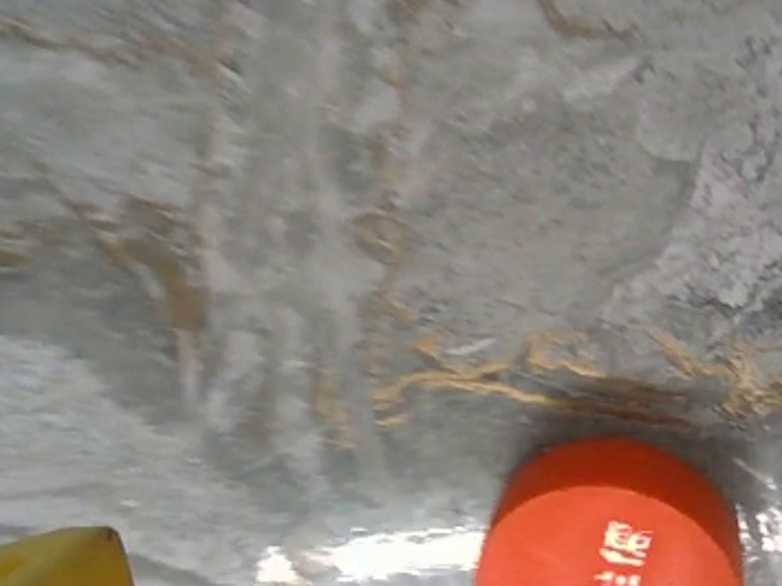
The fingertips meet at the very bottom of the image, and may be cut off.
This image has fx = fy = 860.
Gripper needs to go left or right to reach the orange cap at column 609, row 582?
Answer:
Right, as far as I can tell.
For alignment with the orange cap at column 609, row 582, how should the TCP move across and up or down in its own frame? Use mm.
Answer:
It's 17mm to the right and 52mm down in the gripper's frame.
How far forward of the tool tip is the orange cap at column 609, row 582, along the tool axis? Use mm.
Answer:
Around 46mm to go.
